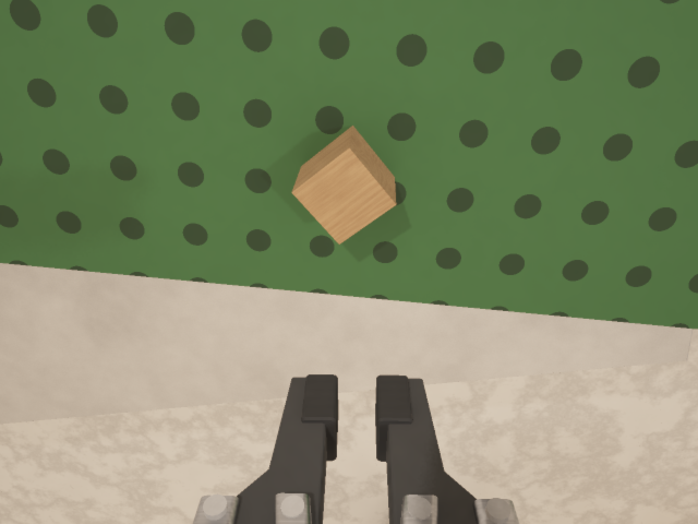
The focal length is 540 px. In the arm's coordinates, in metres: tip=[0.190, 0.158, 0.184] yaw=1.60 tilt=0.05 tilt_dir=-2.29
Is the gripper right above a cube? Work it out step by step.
Cube: pixel (346, 186)
Where the gripper would land: (371, 131)
Gap right in the picture ~ -0.014 m
Gap up in the picture ~ -0.020 m
Picture right, in the arm's axes = (cos(yaw), sin(yaw)) = (cos(1.60), sin(1.60)) = (-0.029, 1.000)
Picture up, in the arm's axes = (-sin(yaw), cos(yaw)) = (-1.000, -0.029)
Move = gap right * picture right + gap up * picture up = -0.014 * (-0.029, 1.000) + (-0.020) * (-1.000, -0.029) = (0.020, -0.013) m
Goal = tip + move = (0.190, 0.158) + (0.020, -0.013) = (0.210, 0.145) m
Distance to move = sqrt(0.020**2 + (-0.013)**2) = 0.024 m
Lined up (within 0.02 m)? 0.024 >= 0.02, so no
